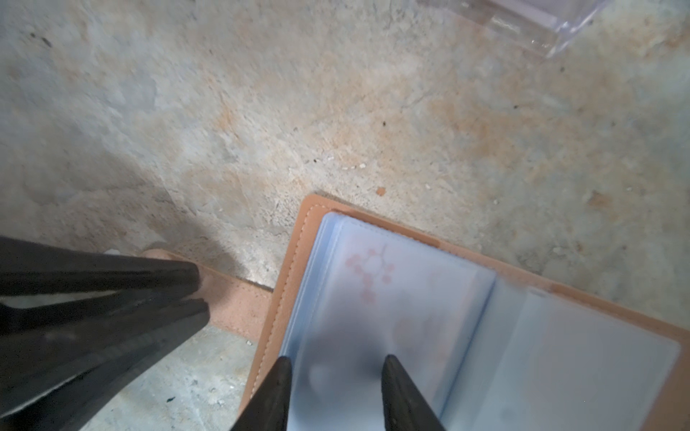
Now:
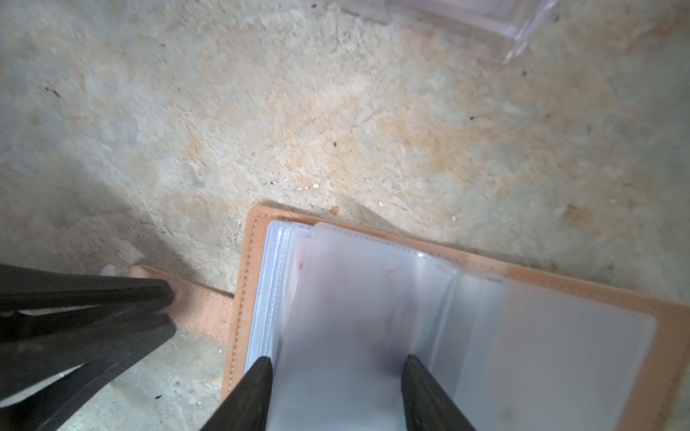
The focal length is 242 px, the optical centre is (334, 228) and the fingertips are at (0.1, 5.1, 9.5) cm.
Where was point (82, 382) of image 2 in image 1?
[106, 380]
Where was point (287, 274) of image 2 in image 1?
[334, 268]
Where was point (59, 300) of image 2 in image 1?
[78, 283]
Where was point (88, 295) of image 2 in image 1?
[112, 277]
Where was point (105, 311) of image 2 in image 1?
[121, 300]
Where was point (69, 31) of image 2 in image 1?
out of view
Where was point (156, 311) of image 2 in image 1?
[184, 298]
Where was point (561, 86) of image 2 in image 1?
[591, 83]
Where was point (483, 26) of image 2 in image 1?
[532, 17]
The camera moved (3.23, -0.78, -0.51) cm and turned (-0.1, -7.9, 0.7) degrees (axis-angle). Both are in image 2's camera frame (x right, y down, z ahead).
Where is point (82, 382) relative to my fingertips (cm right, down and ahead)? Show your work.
Same point in image 1: (106, 380)
Lens distortion: small
With the camera's turn undone = (106, 380) rotated by (0.1, 7.9, -0.7) degrees = (164, 366)
Shift in x = 164 - 82 = 82 px
Pixels from centre = 164 - 334 = -170 px
Depth = (focal length · move right - pixels from centre · move ahead) / shift = (242 · 3.23 - (-170) · (-0.51)) / 82 = (781.66 - 86.7) / 82 = 694.96 / 82 = 8.5 cm
Right of the camera ≈ -8.9 cm
Down from the camera ≈ 5.0 cm
Offset = (right, down, depth) - fingertips = (-8.9, 5.0, 8.5) - (0.1, 5.1, 9.5) = (-9.0, -0.1, -1.0) cm
Between the fingers? no
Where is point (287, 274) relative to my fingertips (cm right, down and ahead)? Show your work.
Same point in image 1: (334, 268)
Lens distortion: small
With the camera's turn undone = (334, 268) rotated by (0.1, 7.9, -0.7) degrees = (368, 268)
Shift in x = 368 - 287 = 81 px
Pixels from centre = 368 - 334 = 34 px
Depth = (focal length · move right - pixels from centre · move ahead) / shift = (242 · 3.23 - 34 · (-0.51)) / 81 = (781.66 - (-17.34)) / 81 = 799 / 81 = 9.9 cm
Right of the camera ≈ -1.9 cm
Down from the camera ≈ 1.7 cm
Offset = (right, down, depth) - fingertips = (-1.9, 1.7, 9.9) - (0.1, 5.1, 9.5) = (-2.0, -3.4, 0.4) cm
Between the fingers? no
